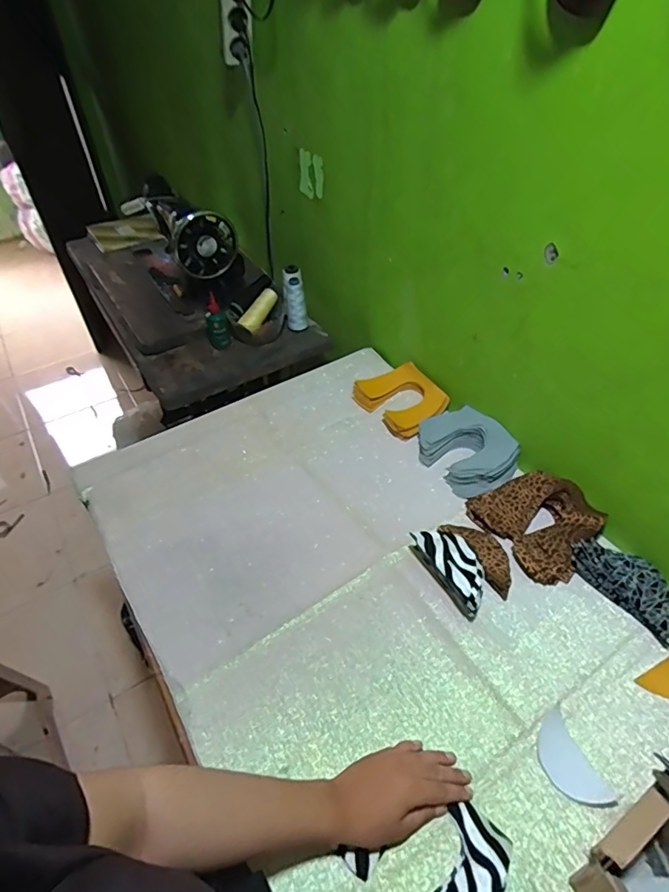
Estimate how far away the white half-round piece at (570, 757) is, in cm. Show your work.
Endpoints: (546, 713), (606, 807)
Physical size: about 11.7 cm
Apparent size = sqrt((606 - 546)^2 + (807 - 713)^2) = 112 px
Focal length: about 510 px
Depth = focal length * physical size / apparent size = 510 * 11.7 / 112 = 53.3 cm
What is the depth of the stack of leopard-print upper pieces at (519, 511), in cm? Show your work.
Endpoints: (480, 495), (568, 582)
Physical size: about 17.8 cm
Apparent size = sqrt((568 - 480)^2 + (582 - 495)^2) = 124 px
Depth = focal length * physical size / apparent size = 510 * 17.8 / 124 = 73.2 cm
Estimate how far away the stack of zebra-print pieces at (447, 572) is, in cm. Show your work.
Endpoints: (411, 533), (477, 615)
Physical size: about 14.0 cm
Apparent size = sqrt((477 - 411)^2 + (615 - 533)^2) = 105 px
Depth = focal length * physical size / apparent size = 510 * 14.0 / 105 = 68.0 cm
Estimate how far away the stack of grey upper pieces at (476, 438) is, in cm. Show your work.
Endpoints: (431, 417), (504, 482)
Physical size: about 15.9 cm
Apparent size = sqrt((504 - 431)^2 + (482 - 417)^2) = 98 px
Depth = focal length * physical size / apparent size = 510 * 15.9 / 98 = 82.7 cm
